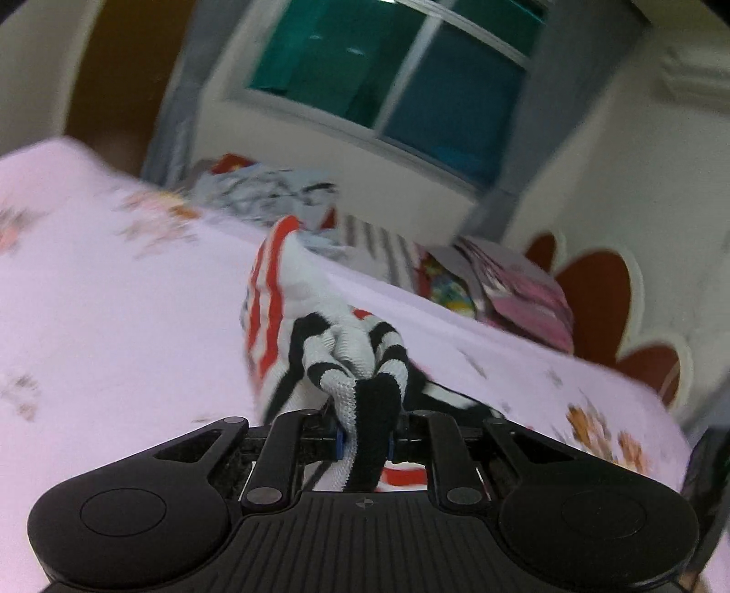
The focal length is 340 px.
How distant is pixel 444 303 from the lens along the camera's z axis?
4.122ft

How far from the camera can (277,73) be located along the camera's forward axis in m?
1.447

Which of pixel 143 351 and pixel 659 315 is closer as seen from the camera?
pixel 143 351

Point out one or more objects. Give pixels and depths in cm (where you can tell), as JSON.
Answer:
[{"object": "pink floral bed sheet", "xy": [114, 297], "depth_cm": 28.4}, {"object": "brown headboard", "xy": [602, 292], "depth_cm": 127.7}, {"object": "knitted sweater", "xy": [283, 292]}]

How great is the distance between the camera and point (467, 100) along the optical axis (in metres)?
1.575

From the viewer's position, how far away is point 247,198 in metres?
1.141

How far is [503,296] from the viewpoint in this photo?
1.088 m

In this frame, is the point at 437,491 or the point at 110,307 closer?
the point at 437,491

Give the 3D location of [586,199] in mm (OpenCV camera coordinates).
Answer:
(1282, -676, 1607)

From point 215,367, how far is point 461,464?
0.272 meters

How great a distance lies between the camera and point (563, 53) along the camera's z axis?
1246mm

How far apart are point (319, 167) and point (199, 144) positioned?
2.293 ft

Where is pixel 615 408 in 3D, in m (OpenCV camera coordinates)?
(0.546, 0.206, 0.582)

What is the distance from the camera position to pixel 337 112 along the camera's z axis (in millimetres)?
1602

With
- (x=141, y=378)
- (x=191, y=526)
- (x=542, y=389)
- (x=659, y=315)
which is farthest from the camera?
(x=659, y=315)

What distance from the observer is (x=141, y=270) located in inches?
13.21

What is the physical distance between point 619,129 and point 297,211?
189.5cm

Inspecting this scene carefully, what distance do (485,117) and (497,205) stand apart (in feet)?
1.736
